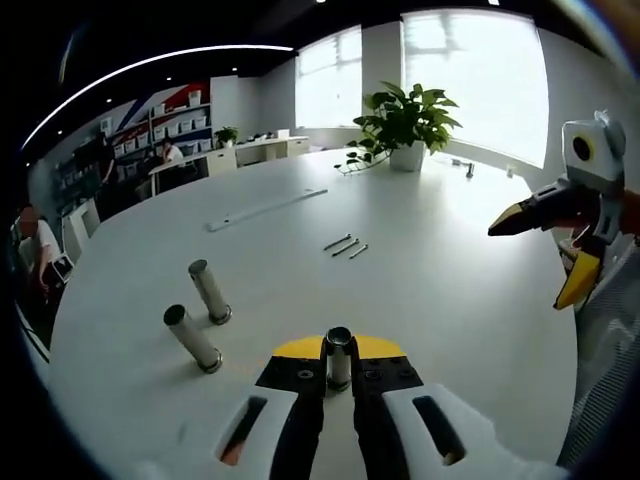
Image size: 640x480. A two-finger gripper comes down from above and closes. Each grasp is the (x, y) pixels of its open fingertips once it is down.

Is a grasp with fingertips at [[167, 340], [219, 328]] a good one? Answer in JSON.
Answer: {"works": true}

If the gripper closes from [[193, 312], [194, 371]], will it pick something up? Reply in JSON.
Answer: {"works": true}

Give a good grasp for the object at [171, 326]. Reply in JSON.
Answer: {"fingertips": [[174, 354], [211, 324]]}

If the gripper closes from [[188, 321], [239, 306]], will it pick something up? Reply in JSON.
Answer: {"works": false, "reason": "misses"}

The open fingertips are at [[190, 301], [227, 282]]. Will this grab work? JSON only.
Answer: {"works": true}

